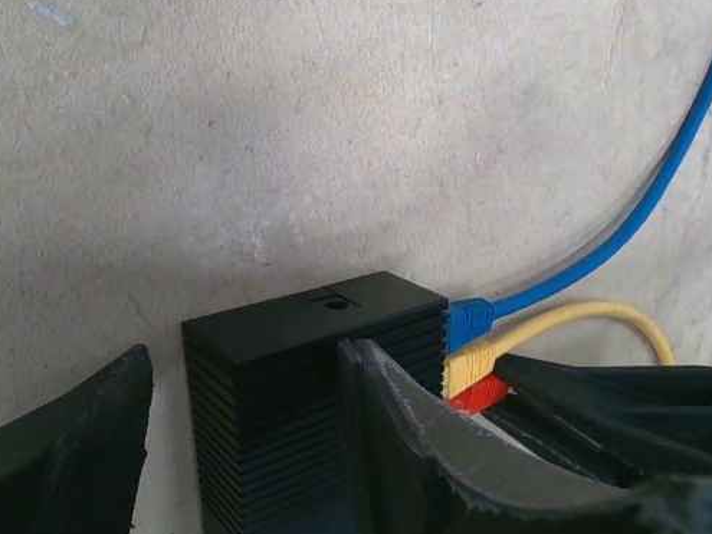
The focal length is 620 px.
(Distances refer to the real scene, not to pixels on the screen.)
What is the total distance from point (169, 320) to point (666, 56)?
0.737 ft

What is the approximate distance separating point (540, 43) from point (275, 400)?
0.15 metres

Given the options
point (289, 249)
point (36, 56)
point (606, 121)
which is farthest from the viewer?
point (606, 121)

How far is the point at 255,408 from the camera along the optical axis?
5.55 inches

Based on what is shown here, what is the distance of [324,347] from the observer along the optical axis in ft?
0.49

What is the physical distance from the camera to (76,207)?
130 millimetres

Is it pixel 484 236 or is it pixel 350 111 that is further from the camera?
pixel 484 236

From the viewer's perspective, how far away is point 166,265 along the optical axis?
0.15 meters

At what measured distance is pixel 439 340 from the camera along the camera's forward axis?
172 mm

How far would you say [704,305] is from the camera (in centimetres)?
33.3

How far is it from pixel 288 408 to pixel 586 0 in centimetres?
17.4

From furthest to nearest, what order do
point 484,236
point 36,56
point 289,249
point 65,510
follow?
point 484,236
point 289,249
point 36,56
point 65,510

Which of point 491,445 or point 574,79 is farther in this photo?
point 574,79

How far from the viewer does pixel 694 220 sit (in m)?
0.30

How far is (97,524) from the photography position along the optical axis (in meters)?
0.10

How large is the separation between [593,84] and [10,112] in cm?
19.7

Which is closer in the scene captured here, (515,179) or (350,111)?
(350,111)

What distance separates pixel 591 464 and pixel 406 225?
0.09m

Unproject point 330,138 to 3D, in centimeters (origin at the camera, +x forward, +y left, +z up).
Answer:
(16.8, 0.8, 3.5)

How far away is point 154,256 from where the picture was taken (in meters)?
0.14

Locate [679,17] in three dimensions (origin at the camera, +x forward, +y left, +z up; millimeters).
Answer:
(259, -128, 100)

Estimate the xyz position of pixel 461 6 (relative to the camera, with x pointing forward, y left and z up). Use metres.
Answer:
(0.186, -0.031, 0.078)

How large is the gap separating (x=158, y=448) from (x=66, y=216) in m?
0.07
